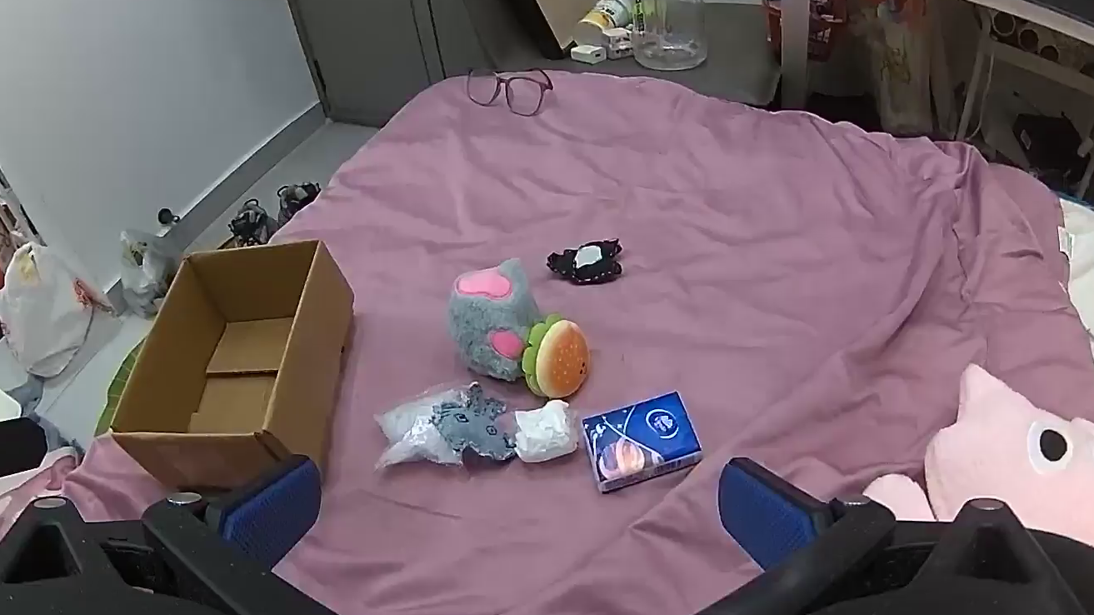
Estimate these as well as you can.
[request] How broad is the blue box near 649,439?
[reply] 0.073 meters.
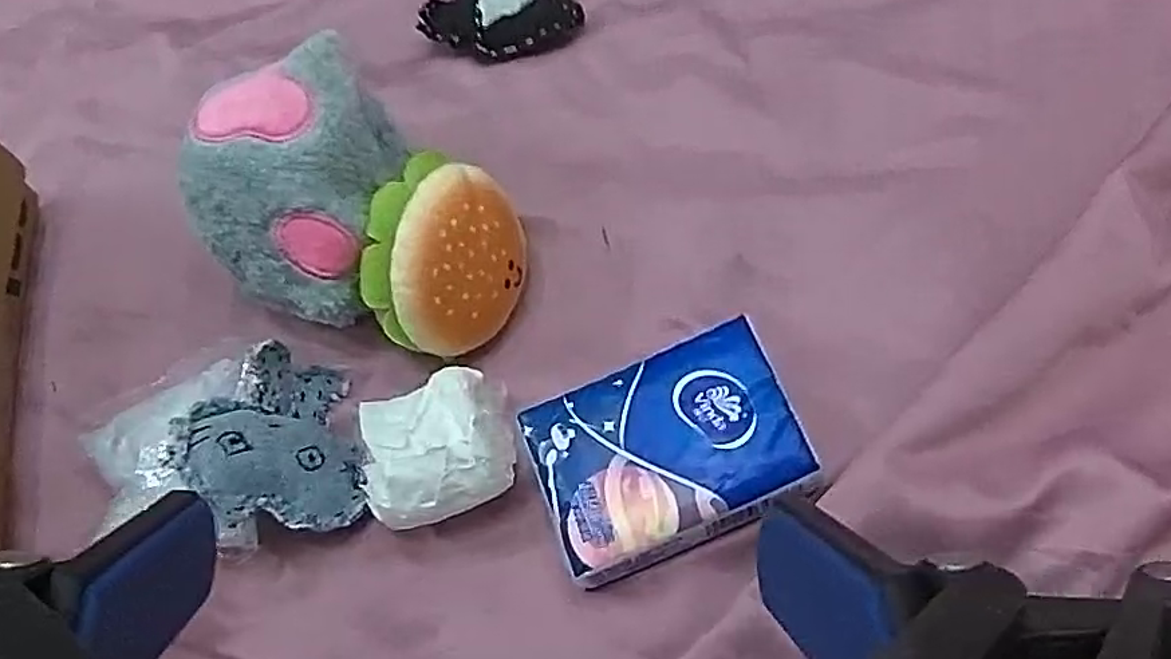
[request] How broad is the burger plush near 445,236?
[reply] 0.051 meters.
